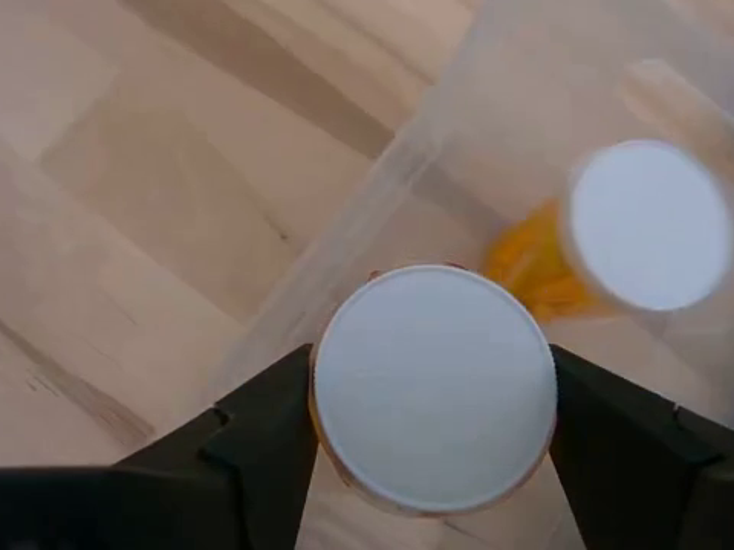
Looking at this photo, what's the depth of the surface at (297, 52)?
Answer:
About 19.2 cm
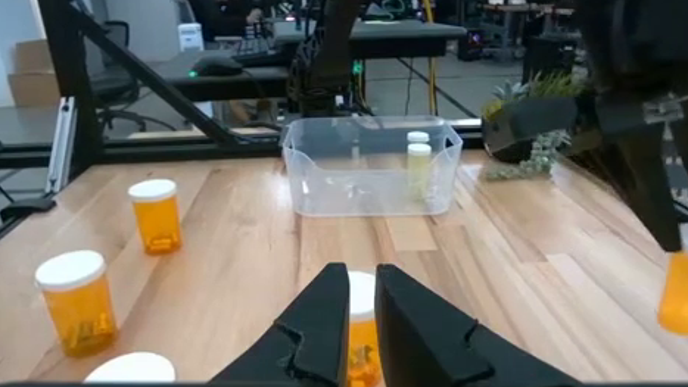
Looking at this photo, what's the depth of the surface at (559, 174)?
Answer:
About 65.6 cm
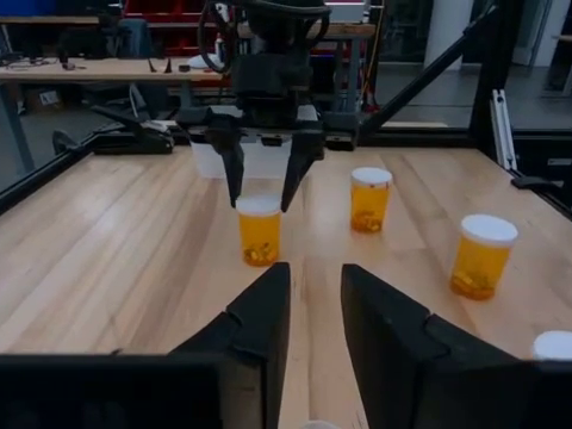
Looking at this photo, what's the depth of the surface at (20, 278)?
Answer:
About 37.6 cm
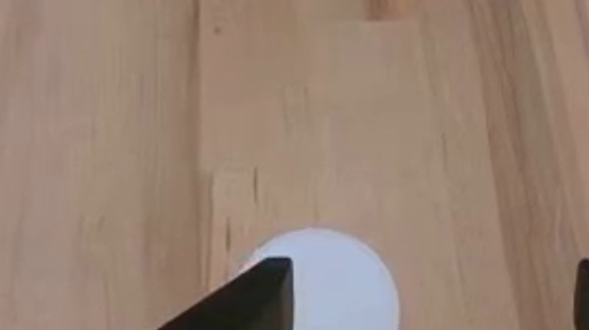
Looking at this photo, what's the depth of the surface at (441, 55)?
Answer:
About 29.2 cm
